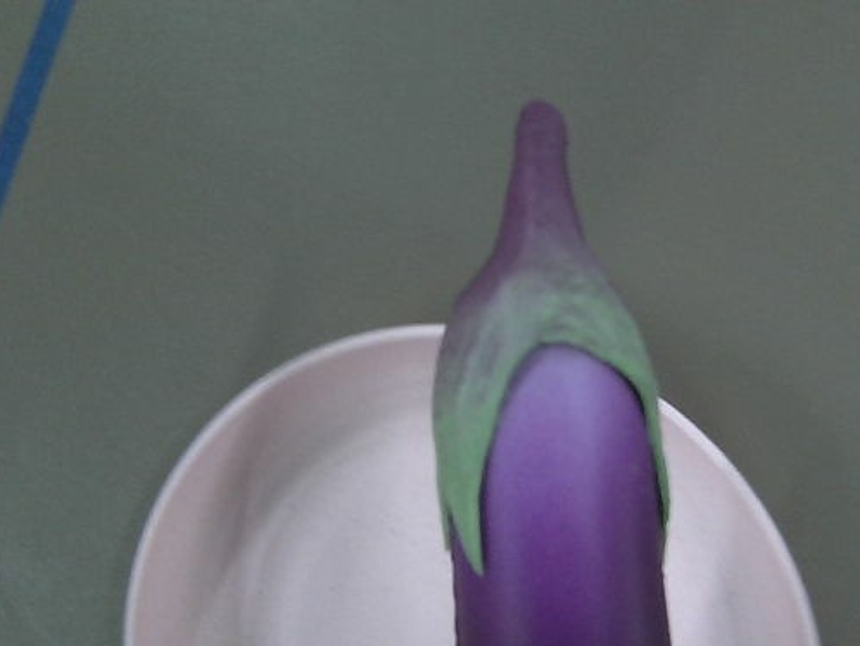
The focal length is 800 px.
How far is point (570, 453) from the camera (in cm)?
11.0
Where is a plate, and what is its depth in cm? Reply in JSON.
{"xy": [289, 631], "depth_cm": 26.7}
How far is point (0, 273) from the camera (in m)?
0.276
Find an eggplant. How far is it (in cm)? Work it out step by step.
Location: (546, 415)
Endpoints: (439, 473), (662, 462)
Apparent size = √((662 - 439)² + (473 - 462)²) = 223 px
Physical size ≈ 3.4 cm
Depth = focal length × physical size / apparent size = 800 × 3.4 / 223 = 12.2 cm
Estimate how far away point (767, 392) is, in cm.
24.3
